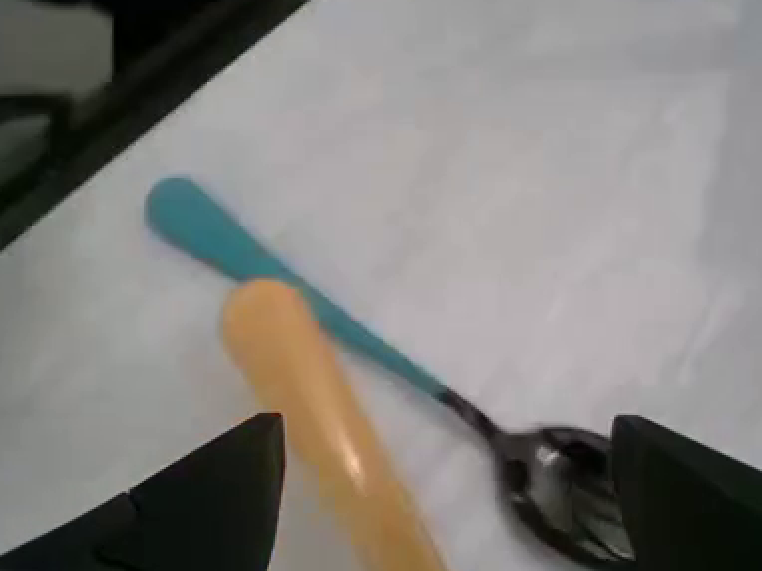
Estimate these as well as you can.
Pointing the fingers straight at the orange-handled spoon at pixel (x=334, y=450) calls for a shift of 0.9 inches to the left and 0.8 inches down.
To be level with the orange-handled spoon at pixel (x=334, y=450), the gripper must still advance 1.2 inches.
